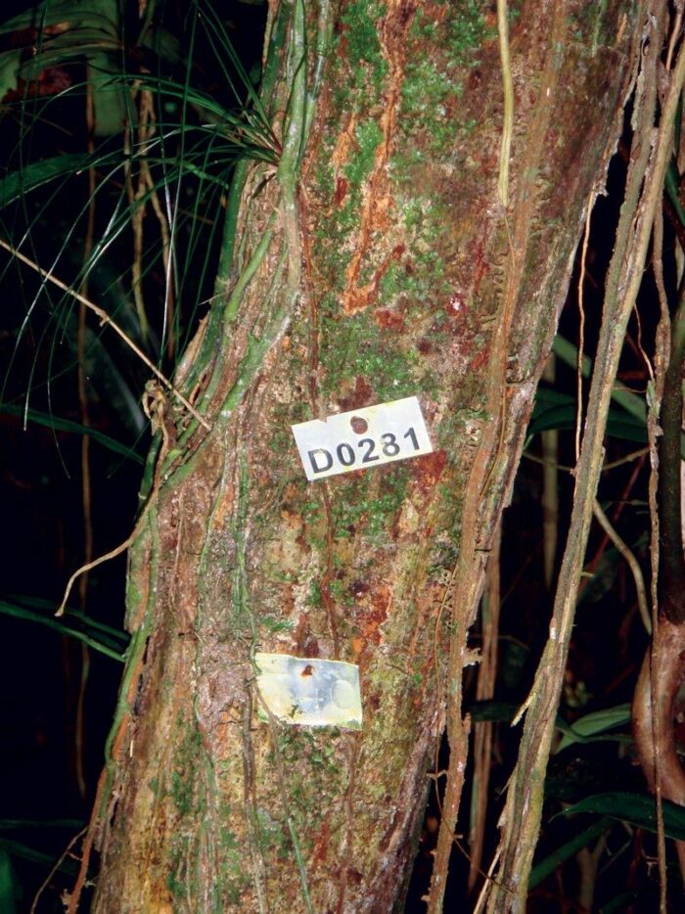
**Question:** From the camera, how far is the slender branch @ column 630, row 562?
A. 0.93 m B. 1.43 m C. 2.22 m D. 3.43 m
**Answer:** A. 0.93 m

**Question:** Now determine: the white label tag @ column 362, row 438 or the narrow green leaf @ column 81, row 616, which is farther from the camera?
A. the narrow green leaf B. the white label tag
**Answer:** A. the narrow green leaf

**Question:** the depth at point column 179, row 397?
A. 1.23 m B. 0.68 m
**Answer:** B. 0.68 m

**Question:** Please report the distance between the lens and point column 348, row 443.
A. 0.45 m B. 0.67 m C. 1.00 m
**Answer:** B. 0.67 m

